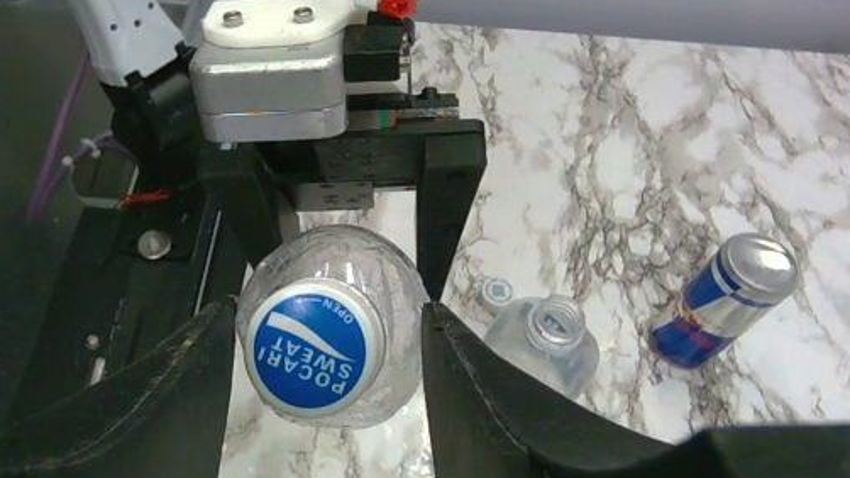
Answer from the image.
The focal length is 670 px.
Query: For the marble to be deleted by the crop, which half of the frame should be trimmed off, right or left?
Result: Right.
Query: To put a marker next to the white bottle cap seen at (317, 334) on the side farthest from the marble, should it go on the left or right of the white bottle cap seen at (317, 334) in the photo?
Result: Left.
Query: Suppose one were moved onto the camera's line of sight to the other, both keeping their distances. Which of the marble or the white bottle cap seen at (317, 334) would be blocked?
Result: The marble.
